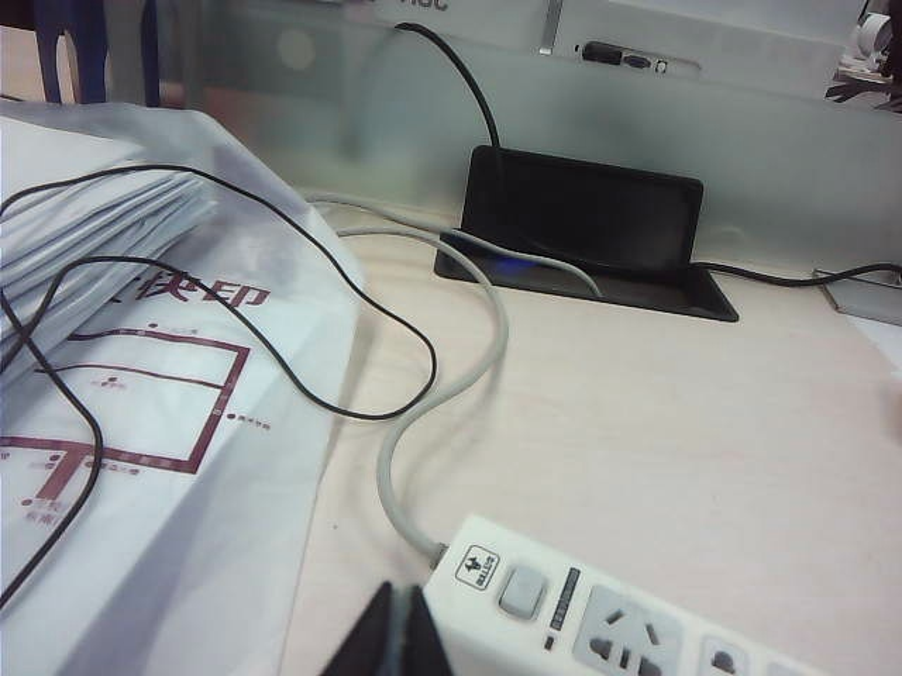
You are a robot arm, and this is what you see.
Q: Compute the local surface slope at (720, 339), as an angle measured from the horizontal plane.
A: roughly 0 deg
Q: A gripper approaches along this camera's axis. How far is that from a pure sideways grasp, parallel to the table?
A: roughly 31 deg
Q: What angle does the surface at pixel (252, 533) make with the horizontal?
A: roughly 18 deg
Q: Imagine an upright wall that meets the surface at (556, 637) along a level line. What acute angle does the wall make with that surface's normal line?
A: roughly 1 deg
